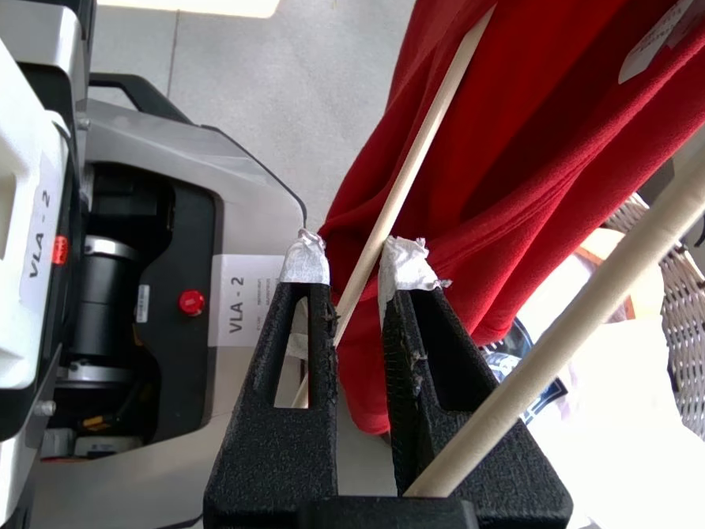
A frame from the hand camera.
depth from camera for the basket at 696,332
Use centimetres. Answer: ~54.4cm
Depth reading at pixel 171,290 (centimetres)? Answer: ~55.4cm
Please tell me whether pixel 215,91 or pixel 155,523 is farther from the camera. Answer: Pixel 215,91
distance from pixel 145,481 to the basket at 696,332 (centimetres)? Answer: ~57.3cm
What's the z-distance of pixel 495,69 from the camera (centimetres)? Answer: ~12.3cm
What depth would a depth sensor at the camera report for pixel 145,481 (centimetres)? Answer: ~49.2cm
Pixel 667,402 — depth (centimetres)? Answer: ~48.5cm
